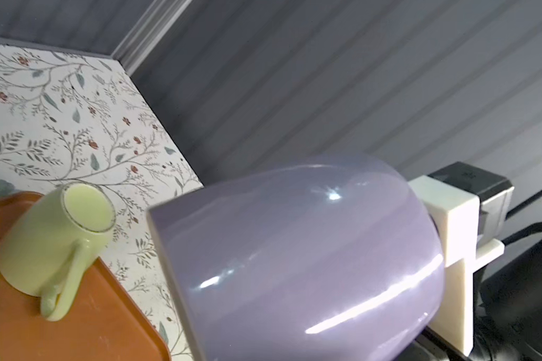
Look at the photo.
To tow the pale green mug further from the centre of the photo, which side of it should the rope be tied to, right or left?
left

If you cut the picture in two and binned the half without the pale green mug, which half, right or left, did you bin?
right

